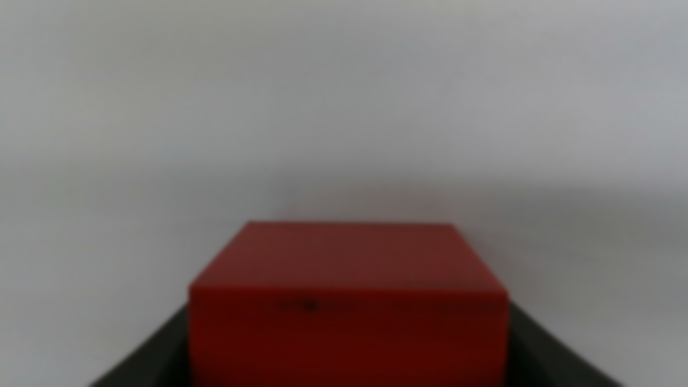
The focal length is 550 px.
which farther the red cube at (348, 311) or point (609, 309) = point (609, 309)
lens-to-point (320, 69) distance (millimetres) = 133
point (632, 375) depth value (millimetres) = 135
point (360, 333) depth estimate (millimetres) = 94
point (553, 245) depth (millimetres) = 132
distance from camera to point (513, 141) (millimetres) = 129
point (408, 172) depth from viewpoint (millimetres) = 134
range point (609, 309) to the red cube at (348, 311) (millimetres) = 74
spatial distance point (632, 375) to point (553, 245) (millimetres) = 37
